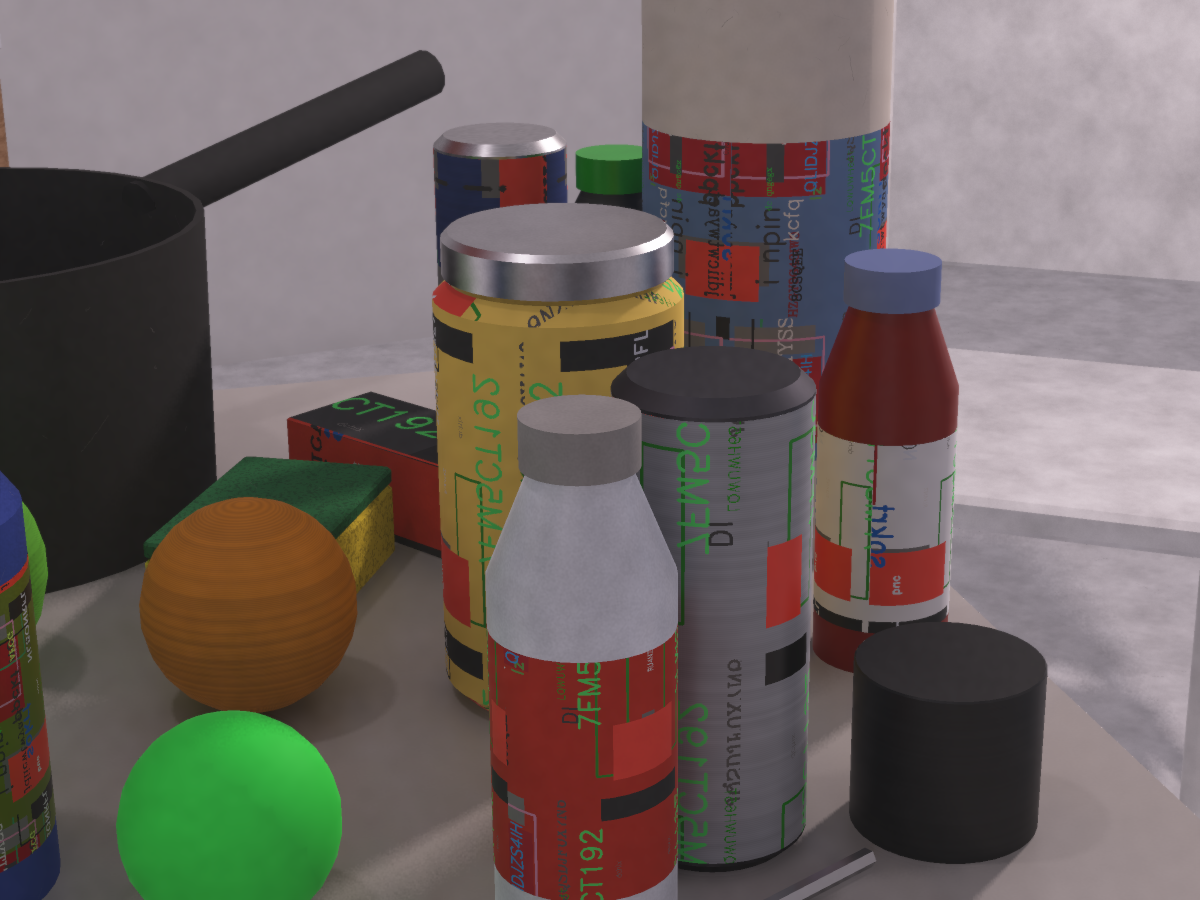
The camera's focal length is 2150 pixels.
State how much farther from the camera the point at 848,341 is than the ball at 229,812.
A: 8.5cm
B: 14.7cm
B
Which lies at the greater depth: the bottle at 583,666 or the point at 1026,244?
A: the bottle at 583,666
B: the point at 1026,244
B
How far from the camera would you say the point at 6,463 is?
A: 51.2cm
B: 73.8cm
C: 35.4cm
D: 106.6cm
B
I want the one farther from the camera, the point at 648,446 or the point at 959,422.
A: the point at 959,422
B: the point at 648,446
A
Which is the far one, the point at 730,660 or the point at 1099,3?
A: the point at 1099,3
B: the point at 730,660
A
